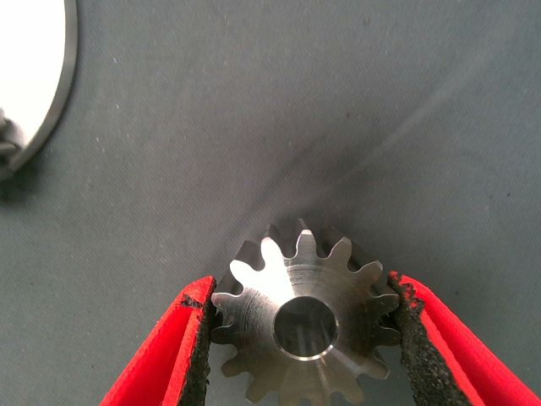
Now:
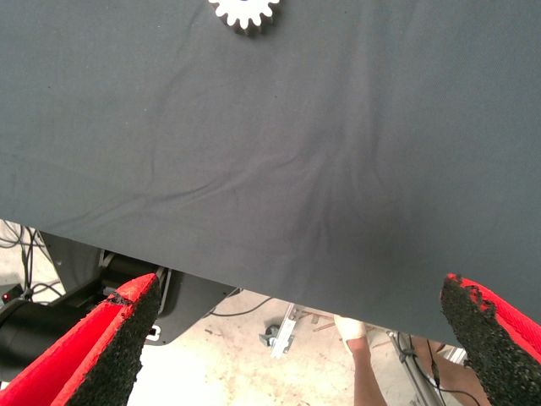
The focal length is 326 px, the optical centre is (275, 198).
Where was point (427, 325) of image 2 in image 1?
out of view
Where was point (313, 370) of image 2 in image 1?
out of view
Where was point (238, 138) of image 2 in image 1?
out of view
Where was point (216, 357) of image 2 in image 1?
out of view
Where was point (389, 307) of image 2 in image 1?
out of view
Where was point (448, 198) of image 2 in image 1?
out of view
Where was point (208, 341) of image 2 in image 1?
out of view
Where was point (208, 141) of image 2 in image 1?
out of view
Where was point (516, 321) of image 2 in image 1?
on the gripper
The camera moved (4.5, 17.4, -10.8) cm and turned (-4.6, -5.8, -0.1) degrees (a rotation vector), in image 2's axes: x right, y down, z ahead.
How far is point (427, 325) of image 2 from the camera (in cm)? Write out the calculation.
In image 1: out of view, so can't triangulate
Depth by eye ≈ 33.3 cm
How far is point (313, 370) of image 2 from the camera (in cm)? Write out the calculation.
In image 1: out of view, so can't triangulate
Depth by eye ≈ 139.3 cm
